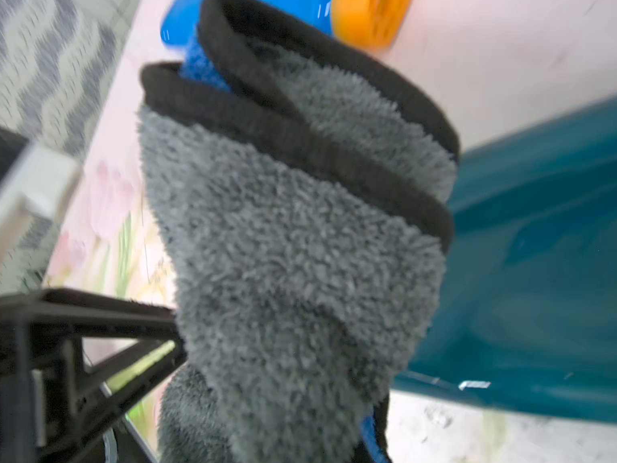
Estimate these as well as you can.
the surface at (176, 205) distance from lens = 53 mm
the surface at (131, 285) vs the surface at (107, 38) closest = The surface at (131, 285)
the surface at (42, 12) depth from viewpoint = 328 mm
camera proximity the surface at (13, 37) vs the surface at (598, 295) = The surface at (598, 295)
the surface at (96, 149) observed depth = 379 mm
